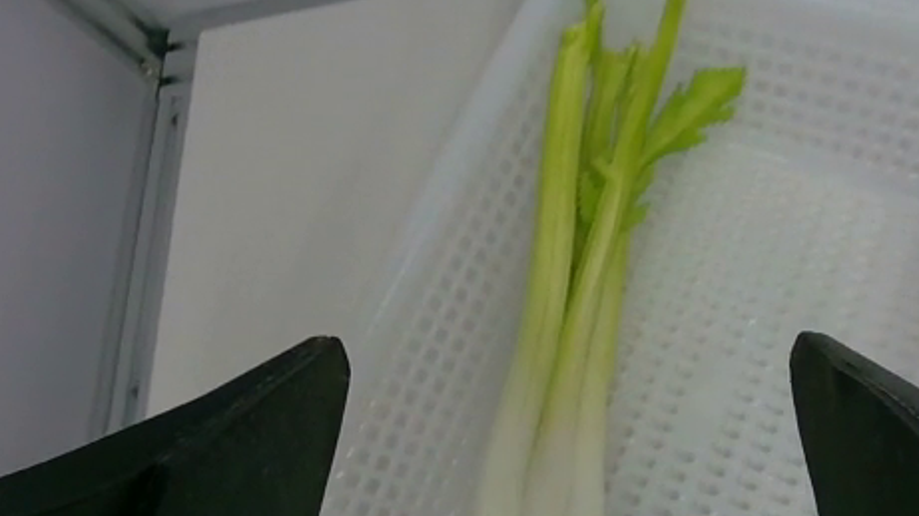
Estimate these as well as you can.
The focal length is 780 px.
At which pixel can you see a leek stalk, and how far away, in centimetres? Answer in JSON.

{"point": [553, 375], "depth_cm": 35.8}

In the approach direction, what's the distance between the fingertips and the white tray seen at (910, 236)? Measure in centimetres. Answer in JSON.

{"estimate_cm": 17.5}

